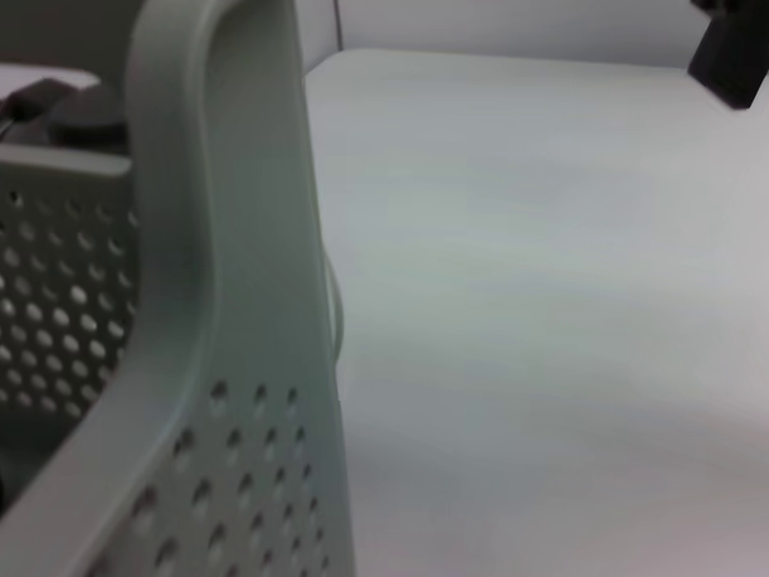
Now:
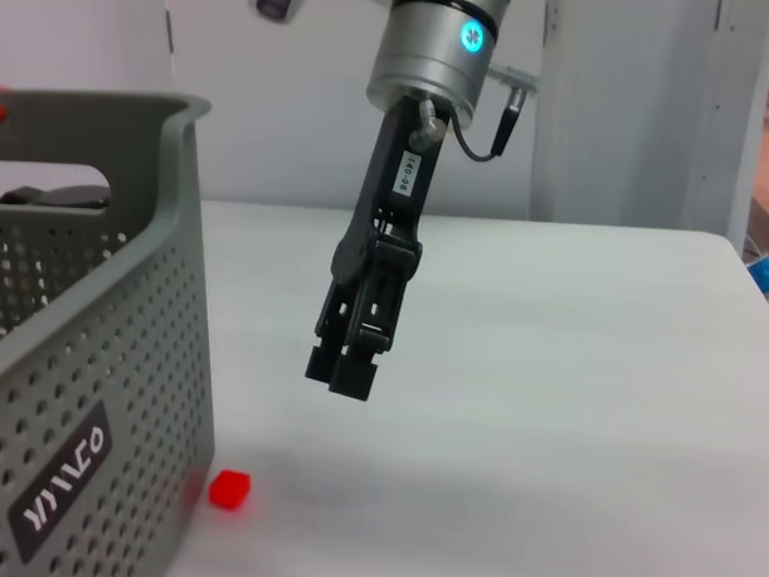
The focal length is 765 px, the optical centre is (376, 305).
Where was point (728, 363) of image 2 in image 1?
out of view
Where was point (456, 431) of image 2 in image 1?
out of view
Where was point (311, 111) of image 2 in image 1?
out of view
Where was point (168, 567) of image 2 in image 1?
out of view
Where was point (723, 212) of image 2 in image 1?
out of view
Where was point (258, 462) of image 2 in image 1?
out of view
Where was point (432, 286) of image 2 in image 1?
[727, 215]
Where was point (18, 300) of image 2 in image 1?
[15, 312]
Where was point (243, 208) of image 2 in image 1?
[416, 59]
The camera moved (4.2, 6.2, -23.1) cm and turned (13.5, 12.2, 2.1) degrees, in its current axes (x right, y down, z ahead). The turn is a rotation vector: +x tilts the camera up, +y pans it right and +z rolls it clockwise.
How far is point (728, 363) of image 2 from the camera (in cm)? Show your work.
In image 1: out of view, so can't triangulate
Depth by eye ≈ 52.7 cm
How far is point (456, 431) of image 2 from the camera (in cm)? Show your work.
In image 1: out of view, so can't triangulate
Depth by eye ≈ 45.1 cm
